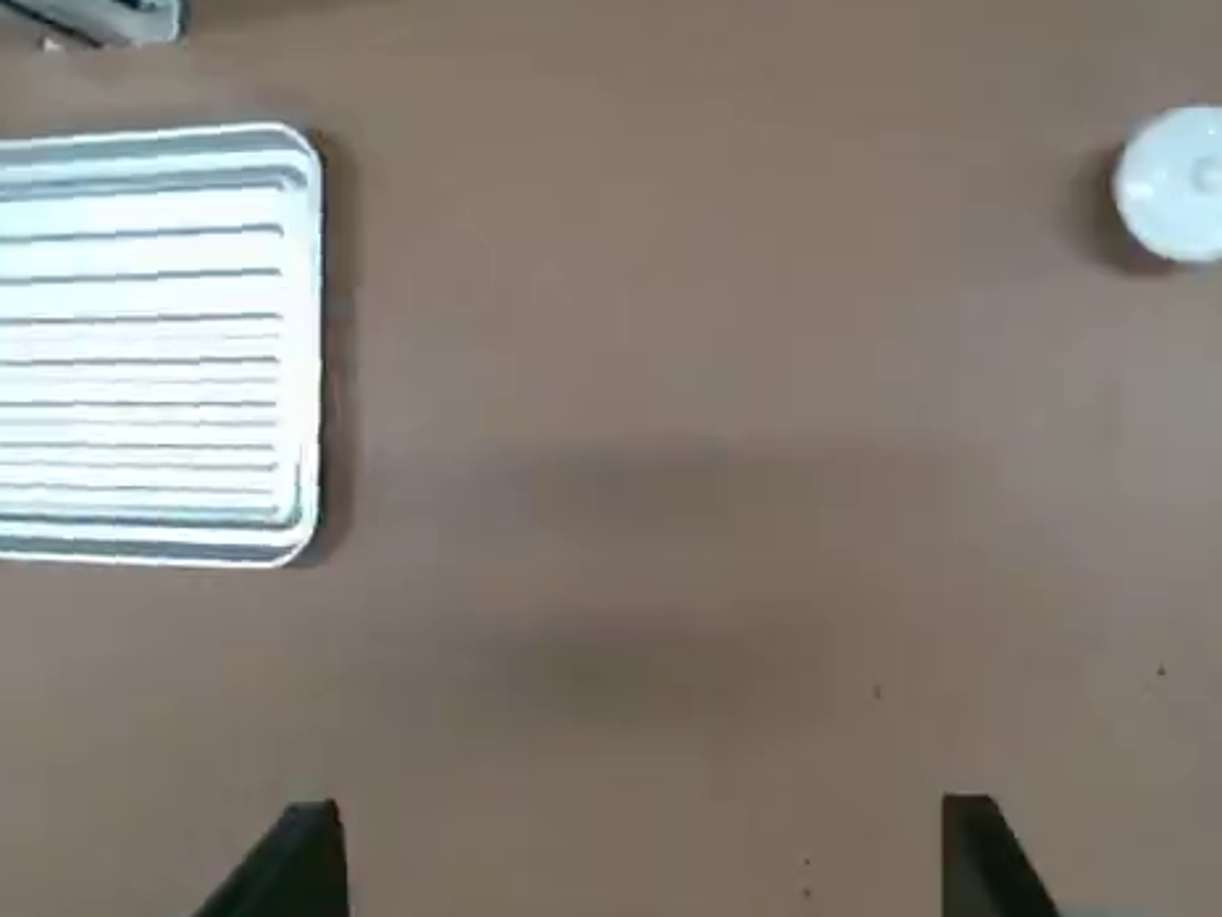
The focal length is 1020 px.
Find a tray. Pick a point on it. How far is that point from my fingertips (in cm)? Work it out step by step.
Where the fingertips would meet: pixel (652, 805), depth ≈ 15.6 cm
Tray: pixel (93, 306), depth ≈ 48.0 cm
Ahead = object depth − fingertip depth = 48.0 − 15.6 = 32.4 cm
Right of the fingertips ≈ -28.3 cm
Down from the fingertips ≈ -12.2 cm
Distance = √(ahead² + right² + down²) = √(32.4² + (-28.3)² + (-12.2)²) = 44.7 cm
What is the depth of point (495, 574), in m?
0.44
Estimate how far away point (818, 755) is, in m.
0.41
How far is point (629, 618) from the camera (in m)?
0.42
